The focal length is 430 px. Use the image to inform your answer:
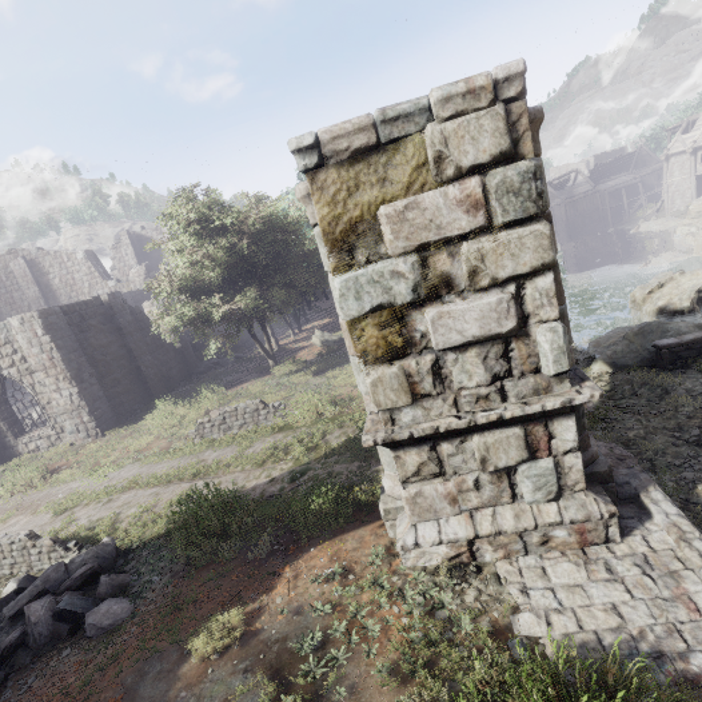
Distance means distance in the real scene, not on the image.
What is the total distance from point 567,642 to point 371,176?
18.0ft

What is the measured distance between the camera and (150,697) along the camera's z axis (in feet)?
17.8

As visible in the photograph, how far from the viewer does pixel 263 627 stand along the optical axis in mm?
5906

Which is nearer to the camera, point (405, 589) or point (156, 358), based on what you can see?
point (405, 589)

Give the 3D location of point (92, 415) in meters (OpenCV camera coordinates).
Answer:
(-11.03, 2.80, 18.63)

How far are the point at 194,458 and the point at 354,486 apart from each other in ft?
20.9

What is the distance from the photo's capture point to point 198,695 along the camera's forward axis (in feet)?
17.0

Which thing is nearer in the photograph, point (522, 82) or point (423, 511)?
point (522, 82)

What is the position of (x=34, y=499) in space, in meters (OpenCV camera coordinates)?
(-10.26, 4.85, 14.10)

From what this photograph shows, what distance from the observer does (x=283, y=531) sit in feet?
26.4

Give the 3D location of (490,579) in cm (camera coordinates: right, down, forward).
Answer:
(193, 316, 574)

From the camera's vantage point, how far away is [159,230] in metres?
45.5

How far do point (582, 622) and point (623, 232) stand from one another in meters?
58.9

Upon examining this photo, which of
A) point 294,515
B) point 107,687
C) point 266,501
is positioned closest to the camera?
point 107,687

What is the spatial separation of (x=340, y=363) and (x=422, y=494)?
44.7 ft

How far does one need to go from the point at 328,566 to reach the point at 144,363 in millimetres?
20019

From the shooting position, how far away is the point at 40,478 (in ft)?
52.3

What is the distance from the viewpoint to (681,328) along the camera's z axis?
11.2m

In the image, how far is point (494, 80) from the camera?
443cm

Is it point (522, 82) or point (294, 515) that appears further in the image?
point (294, 515)

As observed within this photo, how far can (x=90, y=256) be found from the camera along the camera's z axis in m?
37.5

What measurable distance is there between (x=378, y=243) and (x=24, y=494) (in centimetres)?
1626

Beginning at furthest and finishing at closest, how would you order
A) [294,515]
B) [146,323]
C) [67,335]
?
1. [146,323]
2. [67,335]
3. [294,515]
